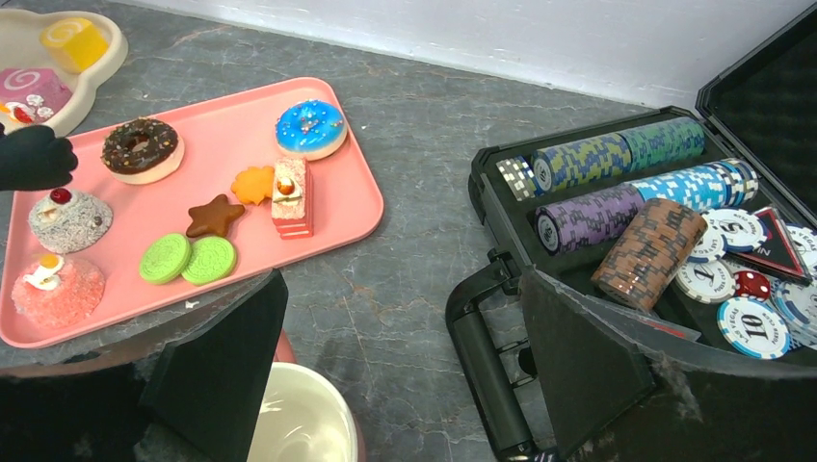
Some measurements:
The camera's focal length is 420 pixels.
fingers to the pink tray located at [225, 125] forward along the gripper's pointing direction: 27.6 centimetres
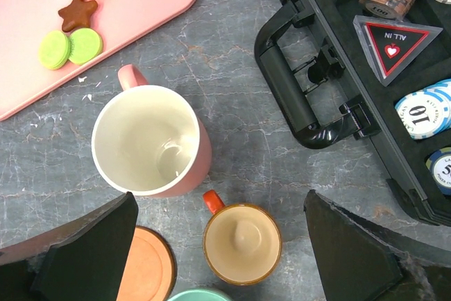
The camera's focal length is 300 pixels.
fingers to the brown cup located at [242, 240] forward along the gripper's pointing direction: 4.3 centimetres
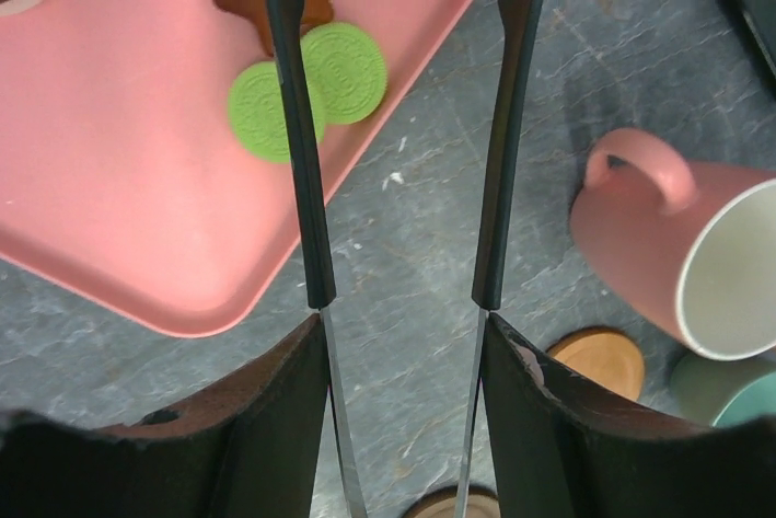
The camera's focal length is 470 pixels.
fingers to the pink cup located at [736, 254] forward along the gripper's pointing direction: 7.1 centimetres
